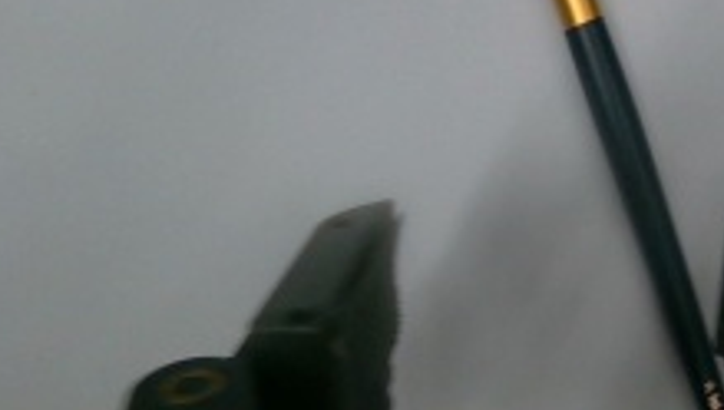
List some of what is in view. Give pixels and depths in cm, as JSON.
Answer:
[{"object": "brush handle", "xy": [656, 243], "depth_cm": 12.6}]

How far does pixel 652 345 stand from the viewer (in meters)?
0.134

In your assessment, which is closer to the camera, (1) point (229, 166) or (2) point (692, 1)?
(2) point (692, 1)

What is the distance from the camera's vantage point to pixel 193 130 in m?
0.146

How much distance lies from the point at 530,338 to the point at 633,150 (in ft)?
0.138

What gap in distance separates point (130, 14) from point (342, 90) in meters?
0.042

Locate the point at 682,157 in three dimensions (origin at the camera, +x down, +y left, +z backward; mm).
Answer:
(-9, -60, -128)

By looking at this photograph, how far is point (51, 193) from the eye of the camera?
0.154m

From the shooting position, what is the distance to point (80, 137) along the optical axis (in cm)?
15.1

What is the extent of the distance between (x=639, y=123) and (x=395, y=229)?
5.0 centimetres

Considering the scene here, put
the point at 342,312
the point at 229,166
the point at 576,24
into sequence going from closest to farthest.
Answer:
the point at 342,312
the point at 576,24
the point at 229,166

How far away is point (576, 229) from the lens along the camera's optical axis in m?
0.134

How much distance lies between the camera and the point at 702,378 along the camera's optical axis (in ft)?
0.422

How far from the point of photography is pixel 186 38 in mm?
144

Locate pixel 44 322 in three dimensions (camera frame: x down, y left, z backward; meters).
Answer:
(0.024, 0.063, -0.158)

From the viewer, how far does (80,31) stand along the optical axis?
14.8cm
